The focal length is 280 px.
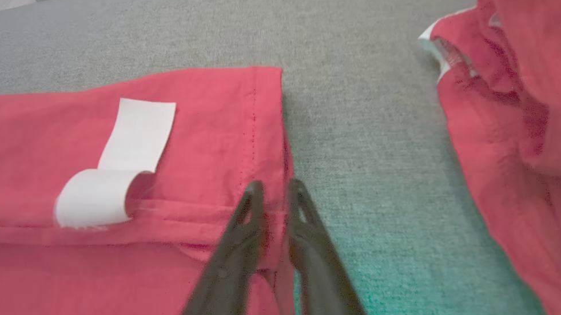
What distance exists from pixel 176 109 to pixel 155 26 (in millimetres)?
106

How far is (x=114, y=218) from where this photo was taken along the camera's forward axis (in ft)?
0.29

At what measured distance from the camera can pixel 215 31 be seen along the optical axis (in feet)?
0.59

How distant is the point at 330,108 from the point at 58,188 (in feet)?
0.40

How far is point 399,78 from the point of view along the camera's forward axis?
0.483ft

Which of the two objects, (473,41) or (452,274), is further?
(473,41)

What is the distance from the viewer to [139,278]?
97 millimetres

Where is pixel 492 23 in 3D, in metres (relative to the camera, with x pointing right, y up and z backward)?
(0.090, 0.057, -0.121)

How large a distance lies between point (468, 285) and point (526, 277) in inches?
0.67

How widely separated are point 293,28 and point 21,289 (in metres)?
0.18

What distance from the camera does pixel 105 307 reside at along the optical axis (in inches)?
3.68

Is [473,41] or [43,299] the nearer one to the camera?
[43,299]

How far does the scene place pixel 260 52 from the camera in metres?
0.17

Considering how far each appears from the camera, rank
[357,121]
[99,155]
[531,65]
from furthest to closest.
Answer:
[357,121] > [99,155] > [531,65]

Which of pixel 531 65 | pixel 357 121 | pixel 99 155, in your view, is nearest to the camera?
pixel 531 65

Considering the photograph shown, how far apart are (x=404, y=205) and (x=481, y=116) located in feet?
0.15

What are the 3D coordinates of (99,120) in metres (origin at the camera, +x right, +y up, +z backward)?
(-0.080, 0.017, -0.121)

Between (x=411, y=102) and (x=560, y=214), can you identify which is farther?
(x=411, y=102)

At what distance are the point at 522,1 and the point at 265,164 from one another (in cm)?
10.8

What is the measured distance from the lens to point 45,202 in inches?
3.93

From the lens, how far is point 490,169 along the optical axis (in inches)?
3.99

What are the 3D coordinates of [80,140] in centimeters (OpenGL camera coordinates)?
(-8.6, 0.8, -11.7)

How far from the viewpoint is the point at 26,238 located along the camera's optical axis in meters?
0.10
